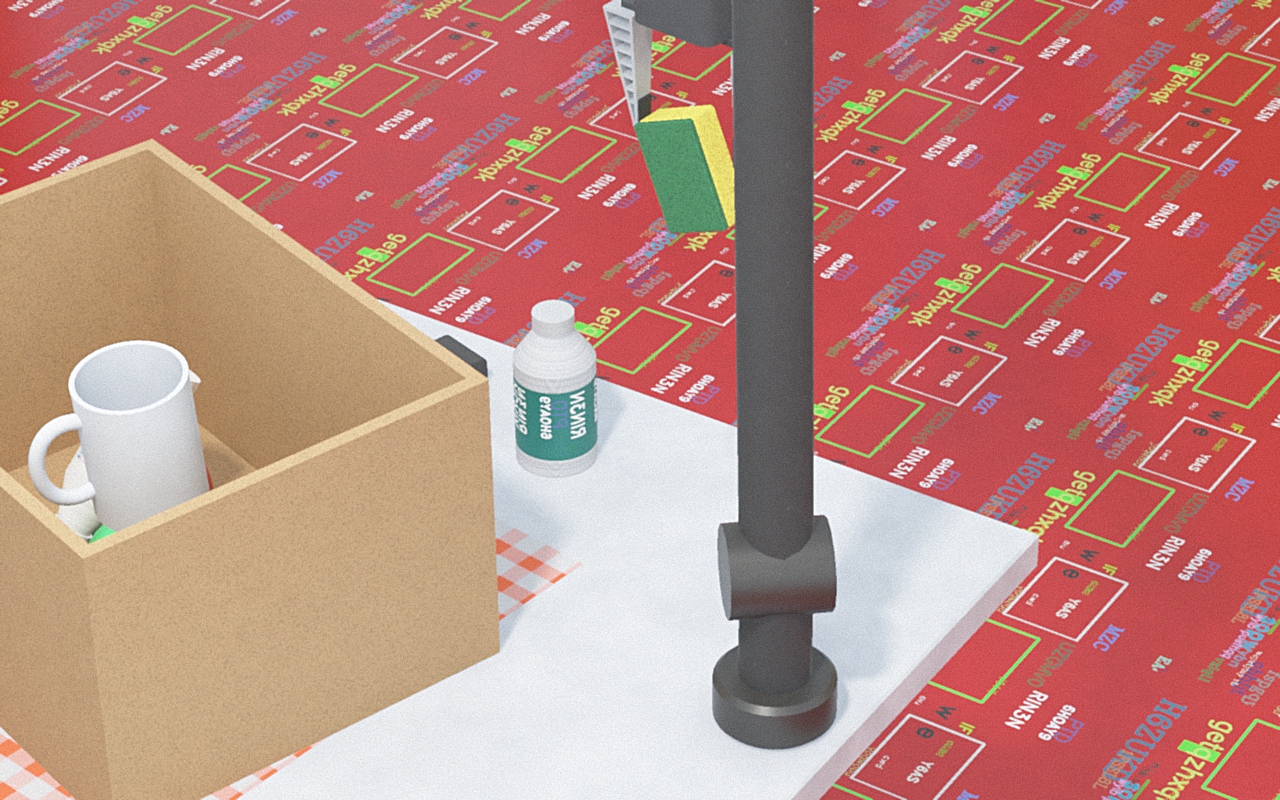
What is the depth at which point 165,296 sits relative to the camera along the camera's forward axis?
256.0 centimetres

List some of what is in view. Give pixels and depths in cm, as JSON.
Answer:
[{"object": "sponge", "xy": [689, 168], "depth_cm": 251.1}]

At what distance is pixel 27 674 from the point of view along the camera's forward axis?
2.235m

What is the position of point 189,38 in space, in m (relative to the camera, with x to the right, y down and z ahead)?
(-0.562, -0.451, 4.405)

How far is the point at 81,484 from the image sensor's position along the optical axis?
236.8 cm

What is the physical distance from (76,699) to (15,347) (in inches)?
15.59

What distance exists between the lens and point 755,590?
2217 millimetres

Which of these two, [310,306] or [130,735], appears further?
[310,306]

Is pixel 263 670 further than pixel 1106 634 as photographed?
No

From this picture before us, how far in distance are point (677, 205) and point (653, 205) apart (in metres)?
1.524

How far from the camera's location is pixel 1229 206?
4043 mm

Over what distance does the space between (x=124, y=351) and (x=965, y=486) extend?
1520mm

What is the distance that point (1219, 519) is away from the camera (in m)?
3.539

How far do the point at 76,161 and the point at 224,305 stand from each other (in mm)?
1721

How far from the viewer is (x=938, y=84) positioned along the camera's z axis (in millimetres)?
4288

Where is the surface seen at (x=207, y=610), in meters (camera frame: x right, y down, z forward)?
(-0.267, 0.130, 2.177)

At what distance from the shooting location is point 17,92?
4295 mm

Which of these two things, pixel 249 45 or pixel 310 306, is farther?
pixel 249 45
